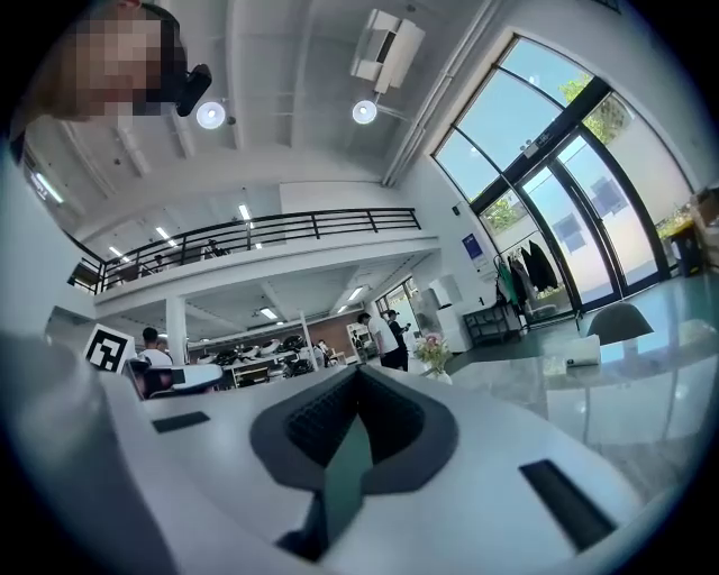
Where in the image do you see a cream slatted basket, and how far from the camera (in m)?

not in the image

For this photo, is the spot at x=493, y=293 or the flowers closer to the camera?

the flowers

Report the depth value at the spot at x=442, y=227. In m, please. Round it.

~3.8 m

